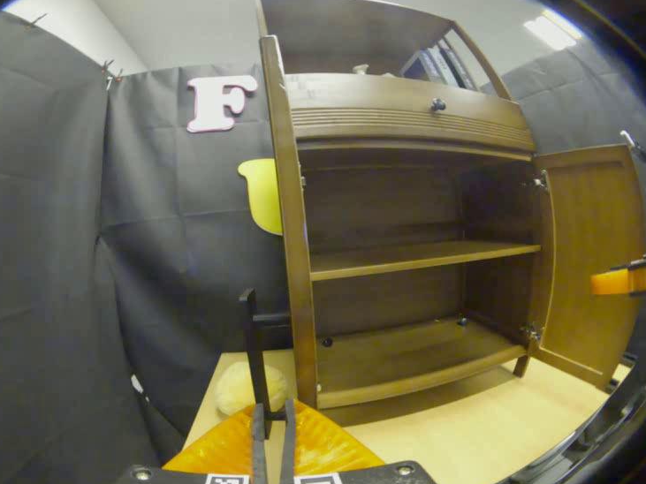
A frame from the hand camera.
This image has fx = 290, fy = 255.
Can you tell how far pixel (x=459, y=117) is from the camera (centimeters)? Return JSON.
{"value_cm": 49.3}
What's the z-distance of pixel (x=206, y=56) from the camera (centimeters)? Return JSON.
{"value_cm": 109.3}
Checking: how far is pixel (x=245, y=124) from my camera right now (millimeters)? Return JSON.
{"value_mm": 1043}
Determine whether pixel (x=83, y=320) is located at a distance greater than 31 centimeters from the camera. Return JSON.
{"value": true}
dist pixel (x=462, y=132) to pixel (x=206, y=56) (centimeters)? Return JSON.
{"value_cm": 135.9}
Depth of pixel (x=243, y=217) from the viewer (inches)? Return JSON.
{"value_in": 40.1}
